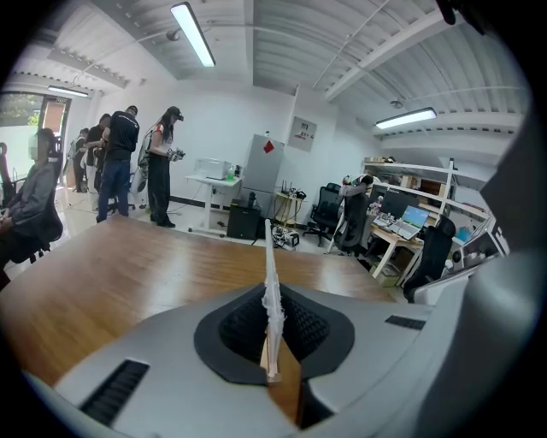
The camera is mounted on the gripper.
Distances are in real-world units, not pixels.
A straight line from pixel <371, 220> to pixel <259, 167> would be 1.7 m long.
The vector from pixel <267, 158> to pixel <242, 102> has a length of 1.4 m.
In this image, the depth of pixel <371, 220> is roughly 1.2 m.
Measured in 3D, the distance from pixel <258, 258> to pixel <225, 188> is 2.4 m.
Along the camera's viewing axis, pixel <232, 269> is 0.3 m out.
Pixel <242, 102> sits 2.0 m from the camera.
Pixel <225, 188> is farther from the camera than pixel <267, 158> by 0.6 m.
Of pixel <259, 167> and pixel <258, 258>, nearest the camera position is pixel <258, 258>.
